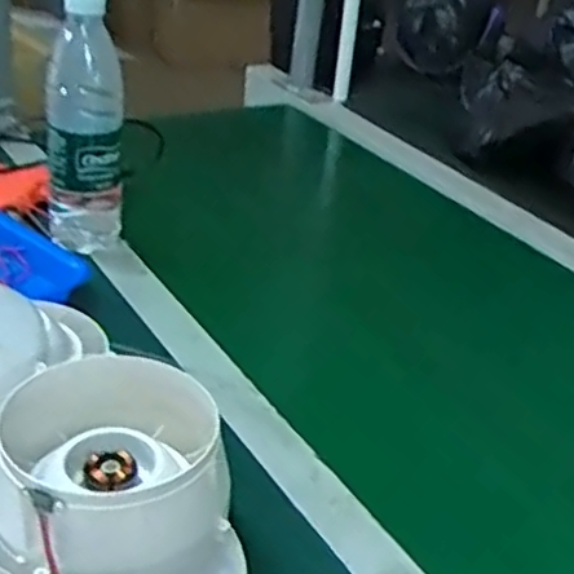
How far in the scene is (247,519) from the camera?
0.460 meters

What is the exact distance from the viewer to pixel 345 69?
1.225 m

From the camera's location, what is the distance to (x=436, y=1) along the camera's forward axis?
1.271 metres

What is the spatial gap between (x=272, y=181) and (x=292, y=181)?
0.114 ft

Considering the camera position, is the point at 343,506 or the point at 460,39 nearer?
the point at 343,506

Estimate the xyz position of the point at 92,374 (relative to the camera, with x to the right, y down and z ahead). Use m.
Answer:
(-0.110, 0.050, 0.479)

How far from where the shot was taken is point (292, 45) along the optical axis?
1223 millimetres

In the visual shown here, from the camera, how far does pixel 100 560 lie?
404 millimetres

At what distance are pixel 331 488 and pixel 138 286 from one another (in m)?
0.289

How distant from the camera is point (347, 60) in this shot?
121.6 cm

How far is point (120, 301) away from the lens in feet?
2.404

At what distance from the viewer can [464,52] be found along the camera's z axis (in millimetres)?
1262

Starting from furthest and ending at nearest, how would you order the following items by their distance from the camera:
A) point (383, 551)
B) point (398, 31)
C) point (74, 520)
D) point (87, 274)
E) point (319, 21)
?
point (398, 31)
point (319, 21)
point (87, 274)
point (383, 551)
point (74, 520)

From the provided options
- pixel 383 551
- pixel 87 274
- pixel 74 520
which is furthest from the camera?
pixel 87 274

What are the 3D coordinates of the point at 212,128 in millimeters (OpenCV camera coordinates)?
(-104, -221, 1200)

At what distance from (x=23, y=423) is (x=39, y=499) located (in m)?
0.087

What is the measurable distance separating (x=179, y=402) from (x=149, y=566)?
4.44 inches

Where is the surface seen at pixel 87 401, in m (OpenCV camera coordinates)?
(-0.114, 0.065, 0.480)

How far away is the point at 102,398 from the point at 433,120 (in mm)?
701

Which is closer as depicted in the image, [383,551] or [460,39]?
[383,551]

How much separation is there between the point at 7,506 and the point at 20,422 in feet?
0.156

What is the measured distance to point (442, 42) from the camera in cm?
129.7

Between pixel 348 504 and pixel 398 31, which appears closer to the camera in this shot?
pixel 348 504
